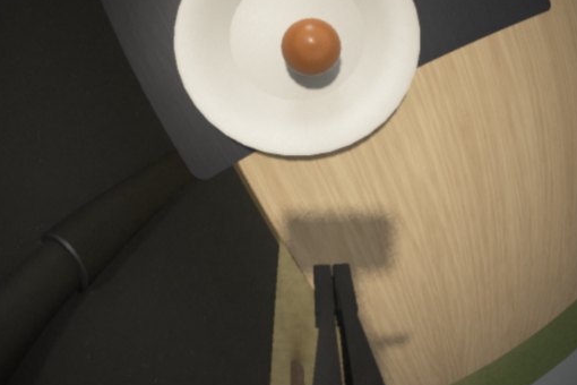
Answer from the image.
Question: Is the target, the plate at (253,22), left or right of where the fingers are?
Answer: left

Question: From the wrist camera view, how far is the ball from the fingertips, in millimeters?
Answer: 134 millimeters

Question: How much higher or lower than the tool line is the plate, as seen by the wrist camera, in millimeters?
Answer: 137 millimeters up

